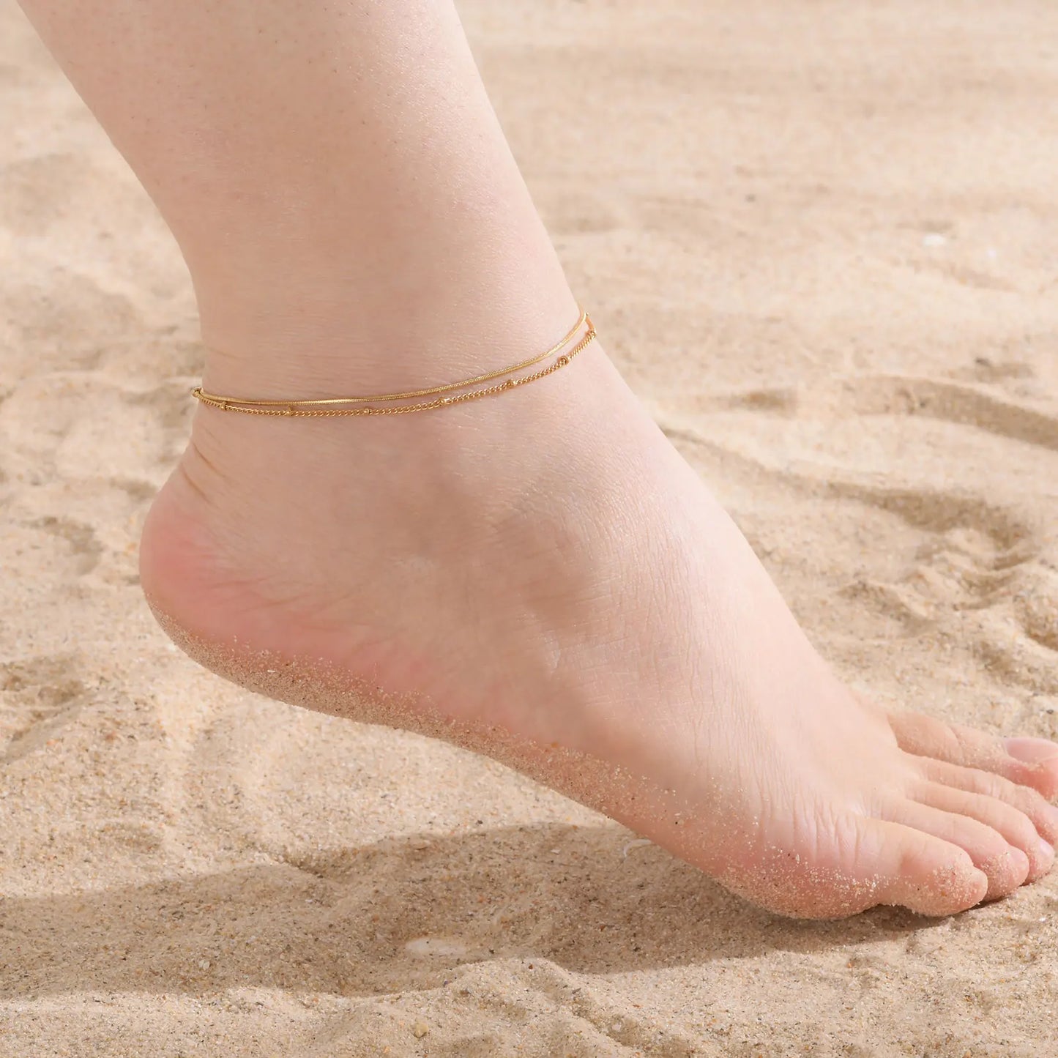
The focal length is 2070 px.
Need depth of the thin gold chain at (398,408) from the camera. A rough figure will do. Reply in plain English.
The camera is 18 inches from the thin gold chain at (398,408).
